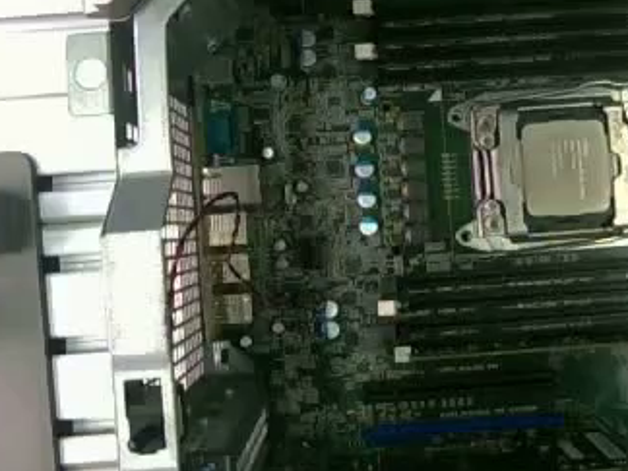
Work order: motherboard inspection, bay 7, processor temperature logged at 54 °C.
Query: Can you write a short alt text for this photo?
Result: A close view of the inside of a computer, showing a circuit board with a processor in its socket and a pale case frame on the left.
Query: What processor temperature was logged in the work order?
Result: The processor temperature was logged at 54 °C.
Query: Determine the distance from the surface at (462,208) to the spot at (136,70). I need it in centimetres.
Result: 17.9
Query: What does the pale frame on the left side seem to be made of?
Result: Metal
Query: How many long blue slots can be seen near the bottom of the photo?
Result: There is one long blue slot.
